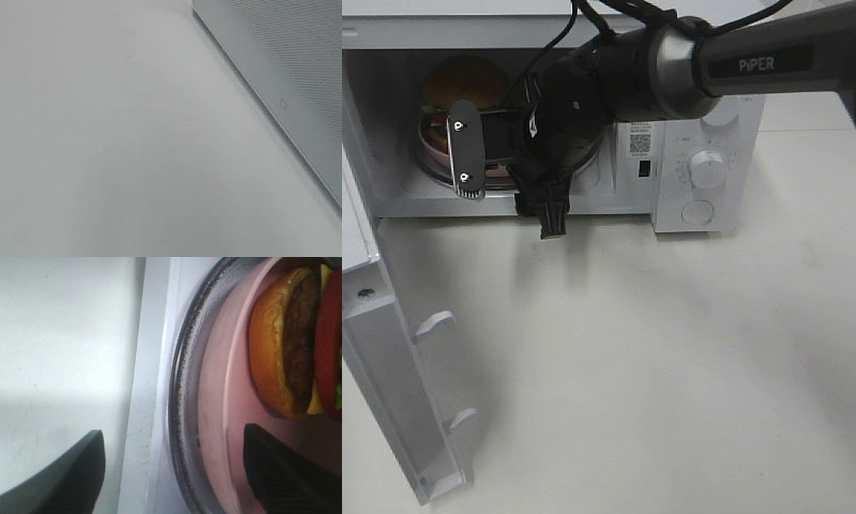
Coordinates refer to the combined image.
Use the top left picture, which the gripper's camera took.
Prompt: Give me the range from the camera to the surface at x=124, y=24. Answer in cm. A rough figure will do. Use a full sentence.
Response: The camera sees the surface at x=124, y=24 at a depth of 58 cm.

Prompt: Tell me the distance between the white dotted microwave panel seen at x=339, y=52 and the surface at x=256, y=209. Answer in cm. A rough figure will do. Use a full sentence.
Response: The surface at x=256, y=209 lies at a distance from the white dotted microwave panel seen at x=339, y=52 of about 14 cm.

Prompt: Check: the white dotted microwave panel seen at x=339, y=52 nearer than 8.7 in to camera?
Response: nope

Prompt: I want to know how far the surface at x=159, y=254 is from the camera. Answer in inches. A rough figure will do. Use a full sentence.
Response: Seen from the camera, the surface at x=159, y=254 lies at a depth of 17 in.

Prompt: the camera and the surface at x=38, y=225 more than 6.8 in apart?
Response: yep

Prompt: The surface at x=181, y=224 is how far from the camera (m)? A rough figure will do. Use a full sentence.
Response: The surface at x=181, y=224 lies at roughly 0.44 m from the camera.

